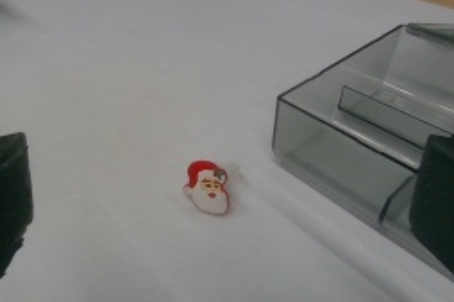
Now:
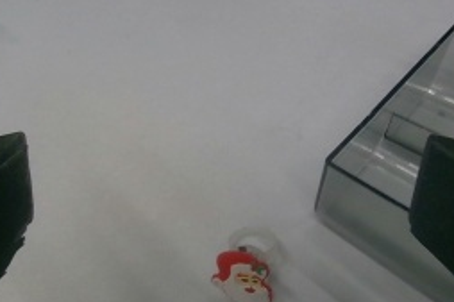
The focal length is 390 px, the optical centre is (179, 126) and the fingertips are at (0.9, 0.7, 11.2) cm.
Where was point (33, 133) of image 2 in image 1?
[53, 94]
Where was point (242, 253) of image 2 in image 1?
[207, 161]
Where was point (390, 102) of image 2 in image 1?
[339, 69]
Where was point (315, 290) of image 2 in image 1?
[266, 207]
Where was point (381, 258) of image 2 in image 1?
[322, 186]
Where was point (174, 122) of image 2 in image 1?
[168, 93]
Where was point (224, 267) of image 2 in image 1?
[193, 175]
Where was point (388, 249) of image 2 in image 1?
[330, 182]
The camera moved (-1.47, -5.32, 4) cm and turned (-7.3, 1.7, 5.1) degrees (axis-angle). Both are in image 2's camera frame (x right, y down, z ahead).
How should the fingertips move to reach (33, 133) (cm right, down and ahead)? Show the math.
Match in image 1: (53, 94)
Lens distortion: small
Corrected for the turn = (53, 94) rotated by (7.3, -1.7, -5.1) degrees = (33, 55)
Shift in y = 55 − 133 = -78 px
Pixels from centre = 55 − 126 = -71 px
Depth = (focal length × move down − pixels from centre × move ahead) / shift = (390 × (-5.32) − (-71) × 4) / (-78) = (-2074.8 − (-284)) / (-78) = -1790.8 / (-78) = 23.0 cm
Right of the camera = (x − centre x) × depth / focal length = (33 − 179) × 23.0 / 390 = -8.6 cm
Down from the camera = (y − centre y) × depth / focal length = (133 − 126) × 23.0 / 390 = 0.4 cm
Offset = (right, down, depth) − fingertips = (-8.6, 0.4, 23.0) − (0.9, 0.7, 11.2) = (-9.5, -0.3, 11.8) cm
Between the fingers? no
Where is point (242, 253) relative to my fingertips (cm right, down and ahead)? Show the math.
Match in image 1: (207, 161)
Lens distortion: small
Corrected for the turn = (207, 161) rotated by (7.3, -1.7, -5.1) degrees = (196, 109)
Shift in y = 109 − 253 = -144 px
Pixels from centre = 109 − 126 = -17 px
Depth = (focal length × move down − pixels from centre × move ahead) / shift = (390 × (-5.32) − (-17) × 4) / (-144) = (-2074.8 − (-68)) / (-144) = -2006.8 / (-144) = 13.9 cm
Right of the camera = (x − centre x) × depth / focal length = (242 − 179) × 13.9 / 390 = 2.2 cm
Down from the camera = (y − centre y) × depth / focal length = (253 − 126) × 13.9 / 390 = 4.5 cm
Offset = (right, down, depth) − fingertips = (2.2, 4.5, 13.9) − (0.9, 0.7, 11.2) = (1.3, 3.8, 2.7) cm
Between the fingers? no
